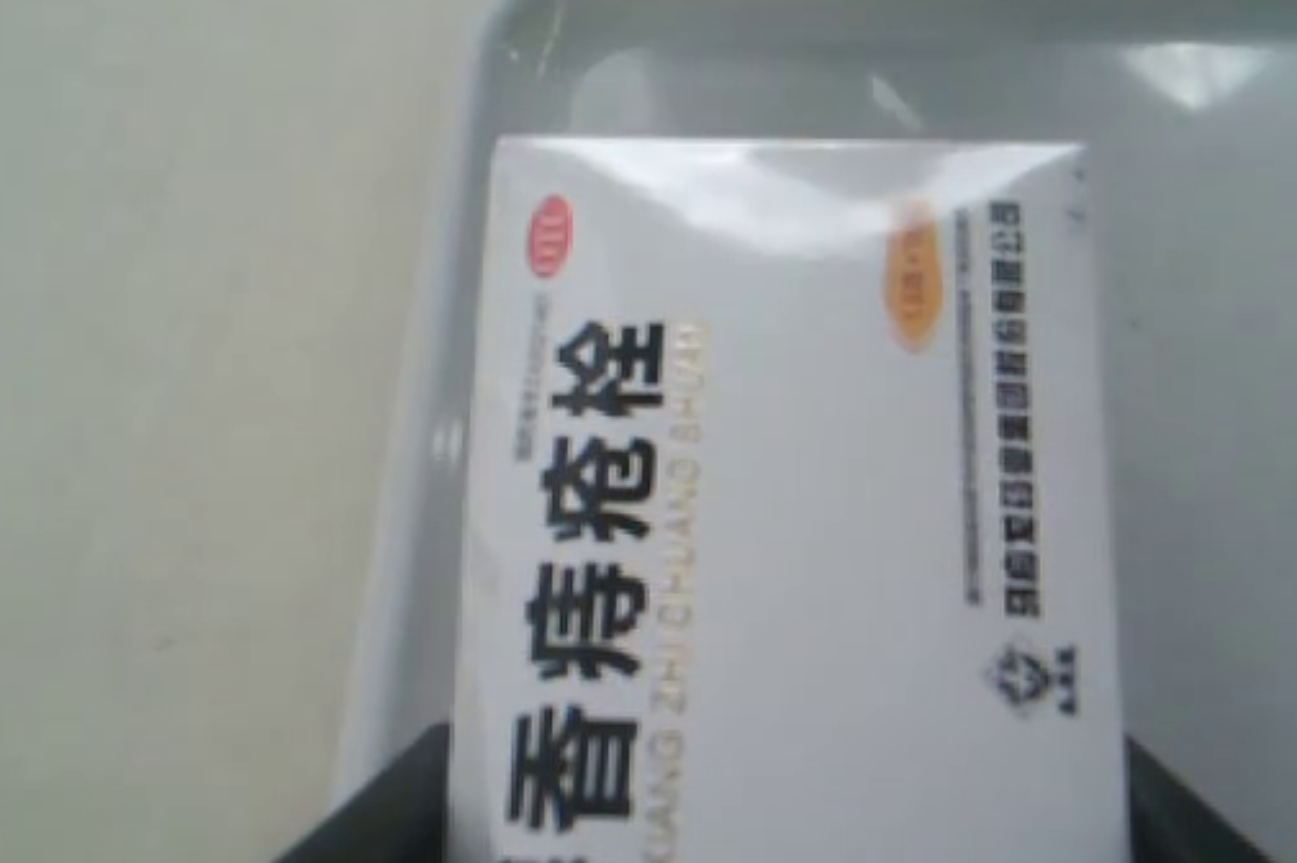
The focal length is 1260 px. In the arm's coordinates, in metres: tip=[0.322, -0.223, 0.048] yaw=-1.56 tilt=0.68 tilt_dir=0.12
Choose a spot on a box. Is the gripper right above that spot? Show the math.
Box: pixel (784, 568)
Going straight down, the gripper lands at: (832, 849)
Offset right in the picture ≈ 0.001 m
Offset up in the picture ≈ 0.017 m
Picture right, in the arm's axes = (cos(yaw), sin(yaw)) = (cos(-1.56), sin(-1.56)) = (0.011, -1.000)
Picture up, in the arm's axes = (-sin(yaw), cos(yaw)) = (1.000, 0.011)
Move = offset right · picture right + offset up · picture up = 0.001 · (0.011, -1.000) + 0.017 · (1.000, 0.011) = (0.017, -0.001) m
Target = tip + move = (0.322, -0.223) + (0.017, -0.001) = (0.339, -0.224) m
Distance to move = √(0.017² + (-0.001)²) = 0.017 m
Lined up (within 0.02 m)? 0.017 < 0.02, so yes
